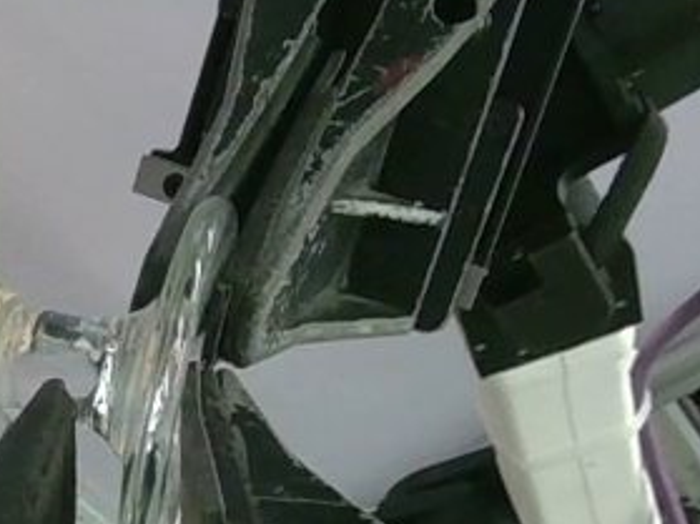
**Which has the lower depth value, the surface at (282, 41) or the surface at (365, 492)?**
The surface at (282, 41) sits closer.

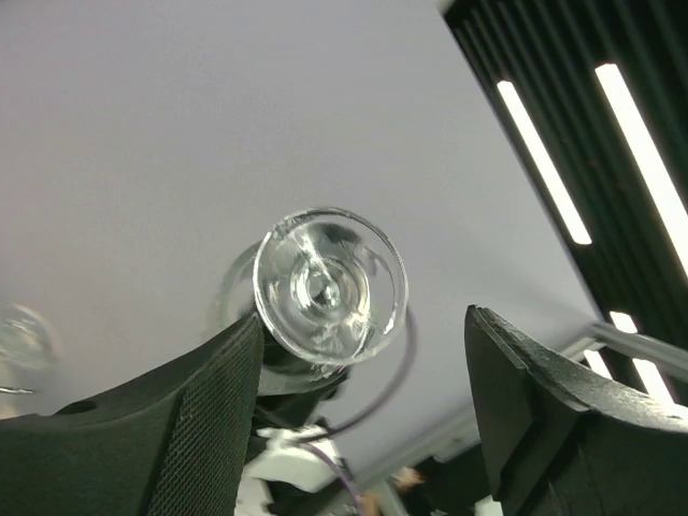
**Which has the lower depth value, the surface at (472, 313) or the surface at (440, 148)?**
The surface at (472, 313) sits closer.

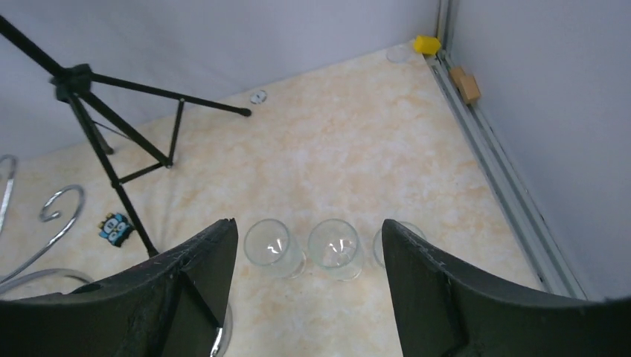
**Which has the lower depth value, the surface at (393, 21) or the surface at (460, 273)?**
The surface at (460, 273) sits closer.

